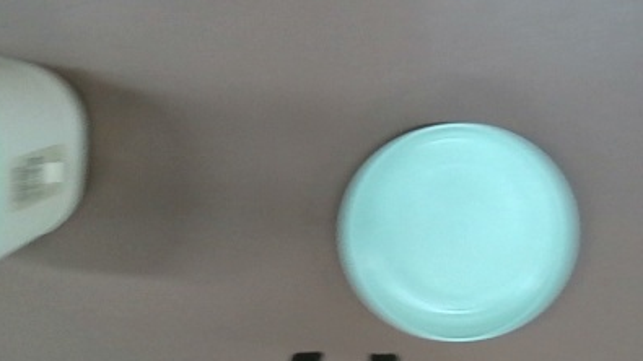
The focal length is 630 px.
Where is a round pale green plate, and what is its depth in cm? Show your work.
Position in the image: (456, 217)
Endpoints: (337, 232), (578, 232)
Apparent size = 578 - 337 = 241 px
True size: about 21.2 cm
Depth = focal length * true size / apparent size = 630 * 21.2 / 241 = 55.4 cm
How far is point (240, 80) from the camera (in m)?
0.557
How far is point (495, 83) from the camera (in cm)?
54.5
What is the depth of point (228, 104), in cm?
56.2
